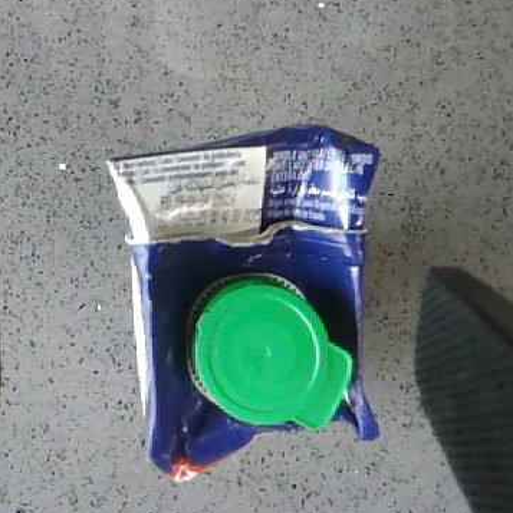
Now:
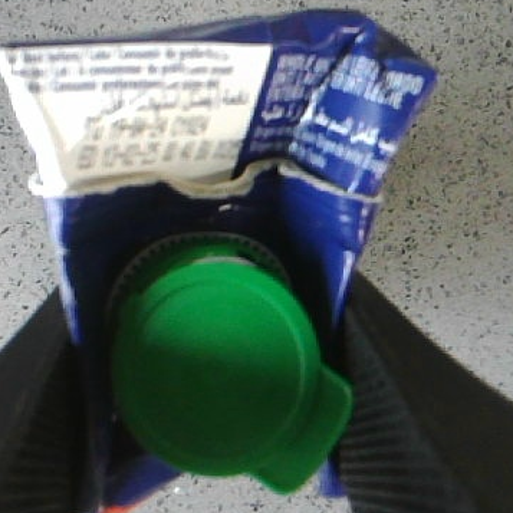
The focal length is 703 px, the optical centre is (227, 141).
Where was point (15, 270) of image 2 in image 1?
[88, 340]
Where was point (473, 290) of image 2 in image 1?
hidden
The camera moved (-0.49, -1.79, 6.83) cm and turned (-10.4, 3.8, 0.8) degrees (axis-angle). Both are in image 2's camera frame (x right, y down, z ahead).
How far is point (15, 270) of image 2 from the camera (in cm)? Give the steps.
Same point in image 1: (88, 340)
Lens distortion: small
With the camera's turn undone = (88, 340) rotated by (10.4, -3.8, -0.8) degrees = (46, 212)
Disparity in y = 212 - 270 = -58 px
Pixels from centre = 212 - 141 = 71 px
Depth = (focal length * move down - pixels from centre * move ahead) / disparity = (703 * (-1.79) - 71 * 6.83) / (-58) = (-1258.37 - 484.93) / (-58) = -1743.3 / (-58) = 30.1 cm
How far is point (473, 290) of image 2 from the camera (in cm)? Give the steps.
Same point in image 1: hidden, so can't triangulate
Depth by eye: about 31.8 cm
